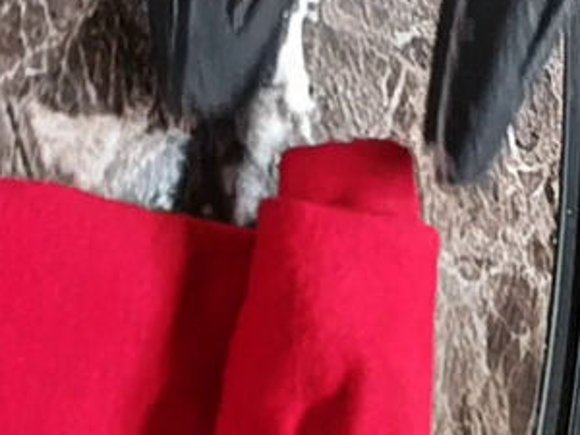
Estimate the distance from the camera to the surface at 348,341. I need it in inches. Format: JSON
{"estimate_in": 3.1}
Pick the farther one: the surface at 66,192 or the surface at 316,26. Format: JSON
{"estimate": "surface at 316,26"}
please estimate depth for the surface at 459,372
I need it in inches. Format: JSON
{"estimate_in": 5.4}
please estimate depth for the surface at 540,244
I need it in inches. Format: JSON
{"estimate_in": 6.7}
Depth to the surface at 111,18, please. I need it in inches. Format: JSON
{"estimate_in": 4.0}
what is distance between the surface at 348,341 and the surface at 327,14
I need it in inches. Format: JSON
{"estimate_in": 3.1}
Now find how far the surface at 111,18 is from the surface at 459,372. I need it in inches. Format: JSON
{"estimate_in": 3.9}
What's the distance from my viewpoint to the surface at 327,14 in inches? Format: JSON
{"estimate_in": 5.3}
